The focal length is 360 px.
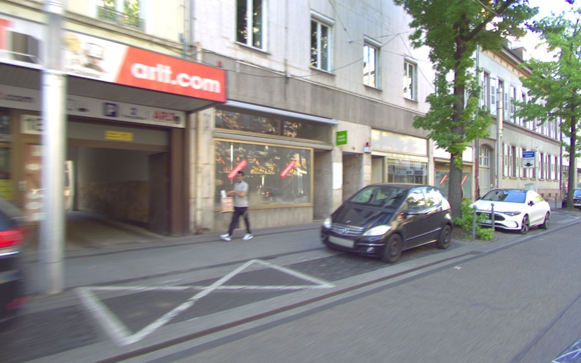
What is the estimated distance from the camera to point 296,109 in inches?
491

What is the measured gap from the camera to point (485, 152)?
87.6ft

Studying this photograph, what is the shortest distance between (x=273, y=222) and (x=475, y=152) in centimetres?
1704

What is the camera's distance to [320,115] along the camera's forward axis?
1307 centimetres

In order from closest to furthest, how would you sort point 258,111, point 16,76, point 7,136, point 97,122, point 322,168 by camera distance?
1. point 16,76
2. point 7,136
3. point 97,122
4. point 258,111
5. point 322,168

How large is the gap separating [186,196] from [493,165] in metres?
24.1

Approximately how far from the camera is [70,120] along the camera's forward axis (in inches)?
311

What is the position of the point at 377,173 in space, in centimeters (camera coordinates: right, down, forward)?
(400, -34, 1664)

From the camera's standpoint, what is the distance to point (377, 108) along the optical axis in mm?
15693

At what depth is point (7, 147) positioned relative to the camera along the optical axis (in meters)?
7.12

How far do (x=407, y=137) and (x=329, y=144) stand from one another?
5.85 meters

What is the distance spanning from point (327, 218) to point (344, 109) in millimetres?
6872

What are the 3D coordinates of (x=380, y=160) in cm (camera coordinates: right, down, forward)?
(410, -95, 1657)

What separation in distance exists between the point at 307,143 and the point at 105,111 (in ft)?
22.1

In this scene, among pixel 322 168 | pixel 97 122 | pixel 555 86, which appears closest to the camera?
pixel 97 122

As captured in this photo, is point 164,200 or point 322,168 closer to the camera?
point 164,200

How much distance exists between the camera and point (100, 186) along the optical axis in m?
14.6

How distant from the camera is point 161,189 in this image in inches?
381

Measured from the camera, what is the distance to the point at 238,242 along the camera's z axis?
8.69m

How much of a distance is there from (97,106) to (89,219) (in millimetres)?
6705

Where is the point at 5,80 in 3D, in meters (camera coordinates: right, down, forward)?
(-5.49, -1.88, 6.69)
